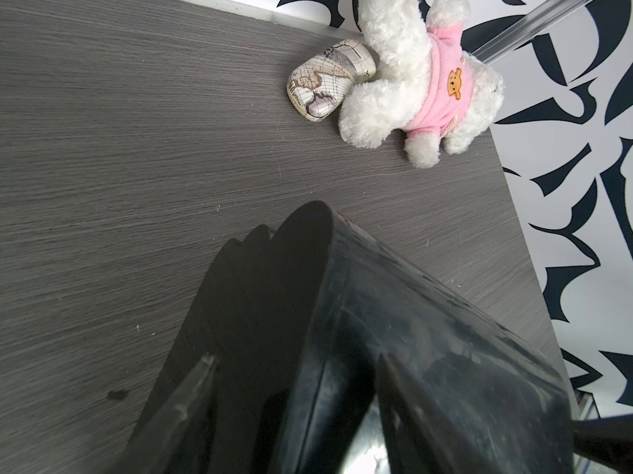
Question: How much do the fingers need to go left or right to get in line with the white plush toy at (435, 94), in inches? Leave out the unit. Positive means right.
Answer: +7.6

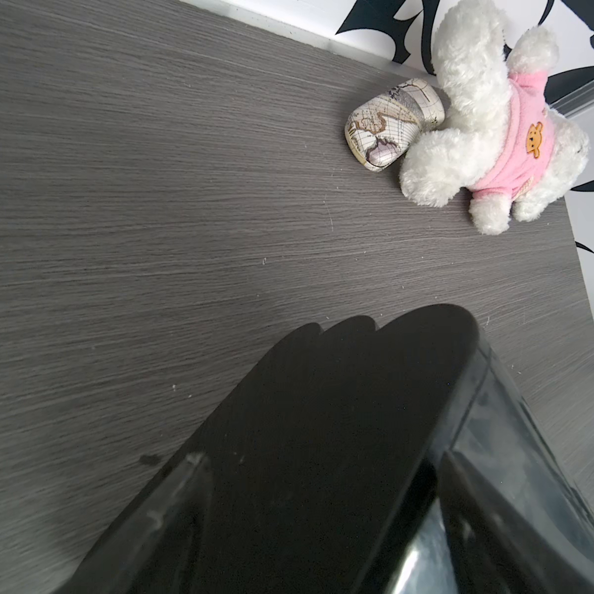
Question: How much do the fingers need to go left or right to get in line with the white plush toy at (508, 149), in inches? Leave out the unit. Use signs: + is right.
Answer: +8.8

